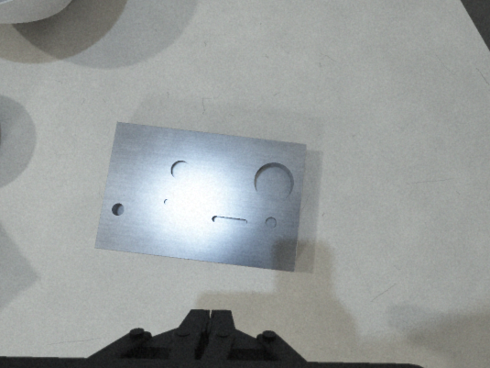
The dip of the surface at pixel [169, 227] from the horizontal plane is 0°.
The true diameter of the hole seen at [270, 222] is 9 mm.
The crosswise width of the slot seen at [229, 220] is 5 mm.
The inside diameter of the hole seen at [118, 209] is 10 mm.
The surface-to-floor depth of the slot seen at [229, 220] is 10 mm.
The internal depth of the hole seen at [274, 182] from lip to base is 13 mm.
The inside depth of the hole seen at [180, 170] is 5 mm.
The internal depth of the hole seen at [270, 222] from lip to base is 6 mm.
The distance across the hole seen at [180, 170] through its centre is 16 mm.
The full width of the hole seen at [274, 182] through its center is 32 mm.
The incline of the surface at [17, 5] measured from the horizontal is 76°.
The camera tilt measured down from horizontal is 80°.
